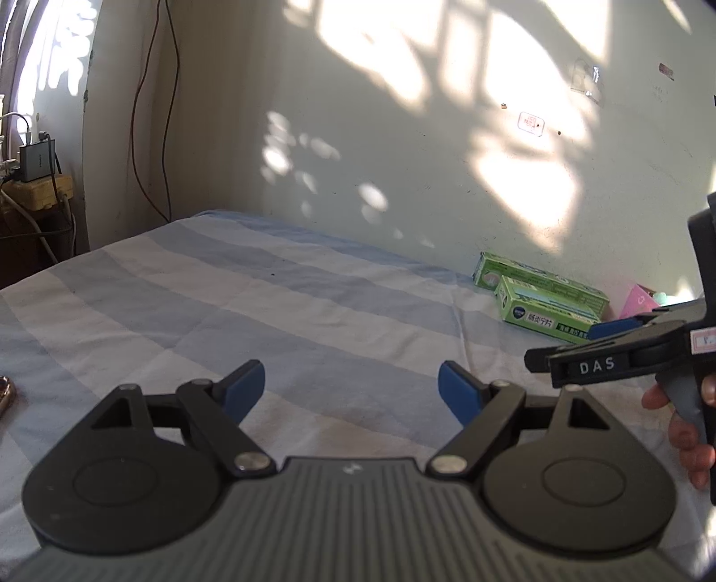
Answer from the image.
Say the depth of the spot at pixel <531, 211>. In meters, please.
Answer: About 0.371 meters.
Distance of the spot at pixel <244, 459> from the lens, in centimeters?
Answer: About 6.1 centimeters.
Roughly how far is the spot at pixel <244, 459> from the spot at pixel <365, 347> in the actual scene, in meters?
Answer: About 0.180 meters.
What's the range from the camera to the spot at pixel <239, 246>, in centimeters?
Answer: About 35.8 centimeters.
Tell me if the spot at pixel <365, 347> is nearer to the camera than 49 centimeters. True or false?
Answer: True.
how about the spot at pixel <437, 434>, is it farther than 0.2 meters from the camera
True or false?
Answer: False.
